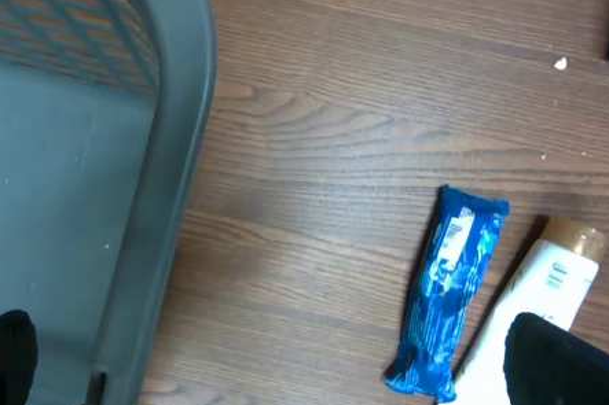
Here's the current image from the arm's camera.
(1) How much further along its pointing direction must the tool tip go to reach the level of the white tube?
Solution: Approx. 22.7 centimetres.
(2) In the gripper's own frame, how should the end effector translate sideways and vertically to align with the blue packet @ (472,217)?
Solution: 18.0 centimetres to the right, 12.7 centimetres down.
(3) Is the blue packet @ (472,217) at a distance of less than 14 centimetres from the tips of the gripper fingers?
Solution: No.
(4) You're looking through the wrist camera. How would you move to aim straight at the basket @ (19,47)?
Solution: 19.1 centimetres to the left, 1.3 centimetres up.
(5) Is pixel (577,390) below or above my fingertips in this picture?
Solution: Below.
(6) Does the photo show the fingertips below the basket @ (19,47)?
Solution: Yes.
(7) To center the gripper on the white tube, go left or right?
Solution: Right.
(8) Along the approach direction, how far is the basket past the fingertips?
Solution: Approx. 28.5 centimetres.
